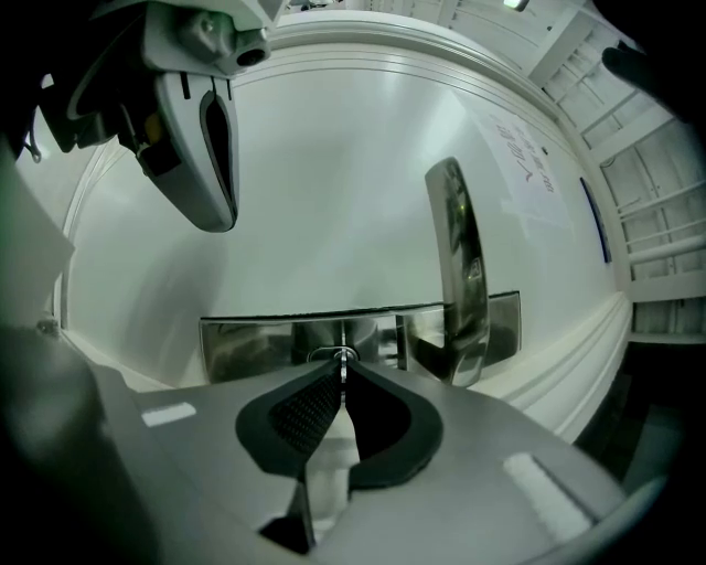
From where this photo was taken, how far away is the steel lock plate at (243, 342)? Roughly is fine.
Roughly 12 cm
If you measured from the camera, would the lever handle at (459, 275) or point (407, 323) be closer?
The lever handle at (459, 275)
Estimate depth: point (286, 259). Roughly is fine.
Roughly 14 cm
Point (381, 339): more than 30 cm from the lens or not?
No
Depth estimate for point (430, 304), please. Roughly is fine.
Roughly 14 cm
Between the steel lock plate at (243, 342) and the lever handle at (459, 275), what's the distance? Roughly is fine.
Roughly 16 cm
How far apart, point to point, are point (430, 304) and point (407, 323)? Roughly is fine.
Roughly 4 cm
